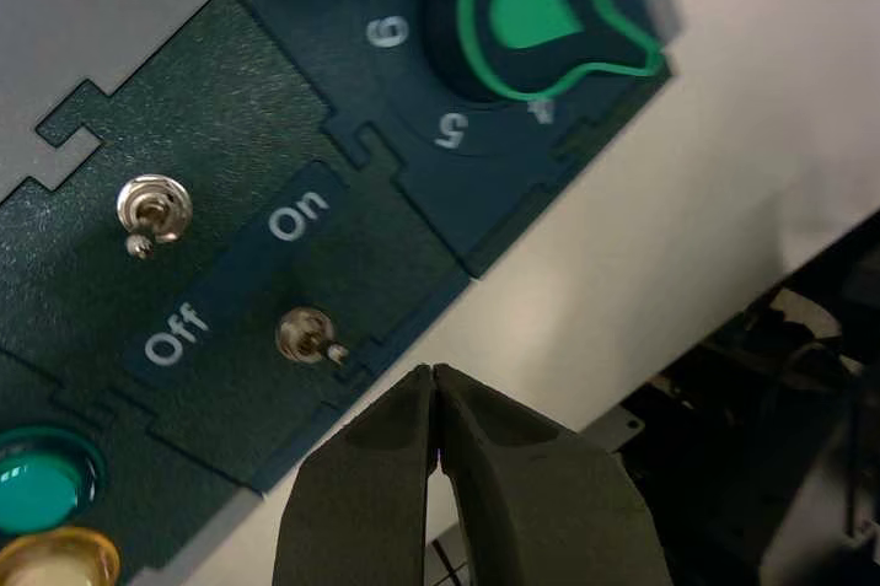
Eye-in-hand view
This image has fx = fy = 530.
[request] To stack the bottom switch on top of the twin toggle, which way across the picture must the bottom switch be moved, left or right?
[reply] Left
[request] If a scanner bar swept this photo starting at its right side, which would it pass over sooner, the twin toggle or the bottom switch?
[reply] The bottom switch
